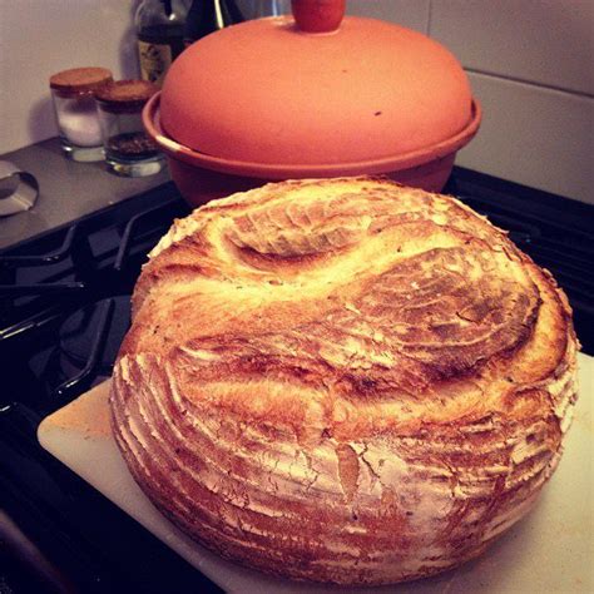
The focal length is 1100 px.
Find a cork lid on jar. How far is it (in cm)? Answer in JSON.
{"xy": [80, 80], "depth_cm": 109.5}
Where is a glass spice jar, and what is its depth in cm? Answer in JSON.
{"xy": [128, 128], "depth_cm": 110.3}
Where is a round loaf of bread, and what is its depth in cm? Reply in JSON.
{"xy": [343, 381], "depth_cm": 69.5}
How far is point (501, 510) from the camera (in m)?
0.69
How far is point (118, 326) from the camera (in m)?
0.91
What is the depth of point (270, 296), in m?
0.74
